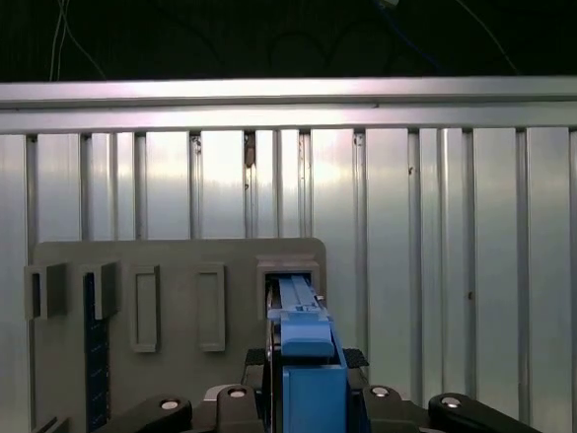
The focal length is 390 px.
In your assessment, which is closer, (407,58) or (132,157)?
(132,157)

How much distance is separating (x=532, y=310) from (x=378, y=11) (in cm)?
106.9

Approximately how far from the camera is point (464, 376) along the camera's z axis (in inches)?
11.53

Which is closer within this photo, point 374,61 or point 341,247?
point 341,247

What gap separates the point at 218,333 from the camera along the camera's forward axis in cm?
26.8

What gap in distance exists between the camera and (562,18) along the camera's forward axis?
1157 mm

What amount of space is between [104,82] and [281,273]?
0.19 meters

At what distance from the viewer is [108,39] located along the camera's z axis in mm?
1121

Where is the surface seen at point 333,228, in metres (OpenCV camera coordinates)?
(0.033, 0.009, 0.289)

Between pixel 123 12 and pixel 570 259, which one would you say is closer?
pixel 570 259

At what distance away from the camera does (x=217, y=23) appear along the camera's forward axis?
1.12 metres

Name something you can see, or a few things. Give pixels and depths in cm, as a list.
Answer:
- blue bracket (305, 344): 13.0 cm

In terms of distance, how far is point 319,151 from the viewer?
28.8 cm

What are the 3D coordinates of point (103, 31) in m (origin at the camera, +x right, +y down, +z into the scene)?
(-0.543, -0.544, 1.120)

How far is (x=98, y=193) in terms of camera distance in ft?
0.93

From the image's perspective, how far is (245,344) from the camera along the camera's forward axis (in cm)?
27.6

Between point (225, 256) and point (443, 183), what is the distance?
0.555 feet

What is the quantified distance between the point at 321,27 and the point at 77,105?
39.17 inches
